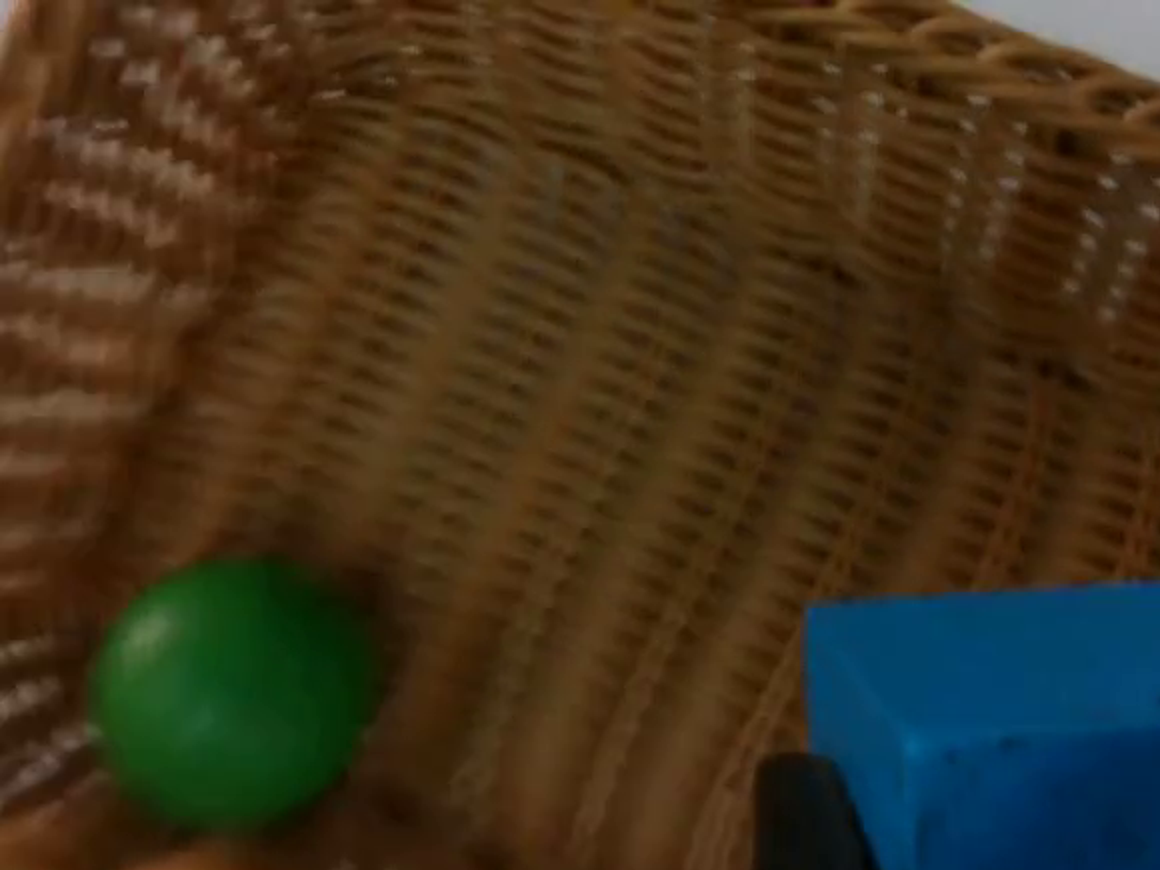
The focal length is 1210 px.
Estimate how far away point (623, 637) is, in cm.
22.5
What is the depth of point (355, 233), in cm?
24.2
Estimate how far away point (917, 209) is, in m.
0.212
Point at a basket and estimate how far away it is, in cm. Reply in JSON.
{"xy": [615, 331], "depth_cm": 23.6}
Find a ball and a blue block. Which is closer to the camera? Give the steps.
Ball: at (233, 685), depth ≈ 18.8 cm
Blue block: at (1055, 755), depth ≈ 8.5 cm
Comparison: 8.5 < 18.8
Answer: blue block
